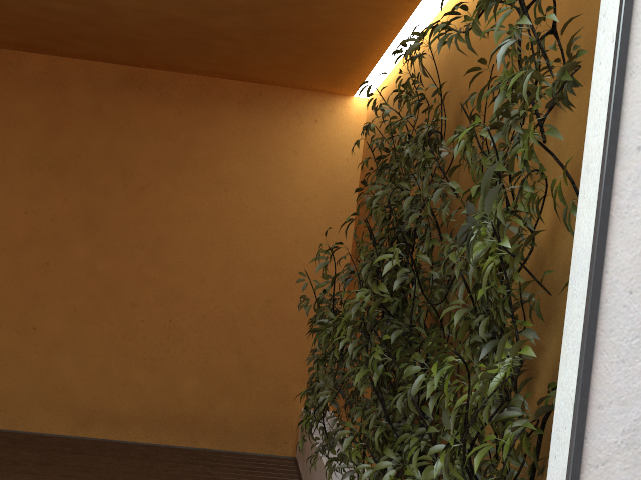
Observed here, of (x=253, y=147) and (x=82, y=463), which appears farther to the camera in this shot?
(x=253, y=147)

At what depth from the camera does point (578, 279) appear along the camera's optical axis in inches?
66.0

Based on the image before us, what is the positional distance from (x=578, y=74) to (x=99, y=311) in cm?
534

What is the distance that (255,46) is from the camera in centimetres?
600

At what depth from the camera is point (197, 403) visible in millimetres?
7174

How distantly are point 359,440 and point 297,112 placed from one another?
4.47 metres

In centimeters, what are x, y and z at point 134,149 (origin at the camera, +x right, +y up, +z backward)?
(-149, 73, -716)

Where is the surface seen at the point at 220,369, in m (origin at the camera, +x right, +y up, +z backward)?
(-0.81, -1.05, -7.19)

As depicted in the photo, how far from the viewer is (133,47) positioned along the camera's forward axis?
6476 mm

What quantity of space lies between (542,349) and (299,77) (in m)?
4.64

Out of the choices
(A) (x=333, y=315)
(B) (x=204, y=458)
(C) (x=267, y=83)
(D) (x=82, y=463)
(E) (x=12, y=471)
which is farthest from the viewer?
(C) (x=267, y=83)

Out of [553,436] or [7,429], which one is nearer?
[553,436]

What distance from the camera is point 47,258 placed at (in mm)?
7091

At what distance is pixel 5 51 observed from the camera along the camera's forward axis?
7.09 m

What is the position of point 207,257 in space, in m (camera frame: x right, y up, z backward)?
(-0.91, -0.14, -7.20)

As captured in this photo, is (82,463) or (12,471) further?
(82,463)

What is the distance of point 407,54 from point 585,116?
2.76 ft

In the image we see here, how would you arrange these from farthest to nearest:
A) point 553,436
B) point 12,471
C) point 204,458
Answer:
point 204,458 → point 12,471 → point 553,436

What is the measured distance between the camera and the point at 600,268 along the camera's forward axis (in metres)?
1.59

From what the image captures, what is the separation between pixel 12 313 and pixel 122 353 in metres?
0.92

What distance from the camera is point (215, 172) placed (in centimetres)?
722

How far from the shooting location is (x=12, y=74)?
709 centimetres

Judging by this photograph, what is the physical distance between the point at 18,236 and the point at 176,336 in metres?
1.48
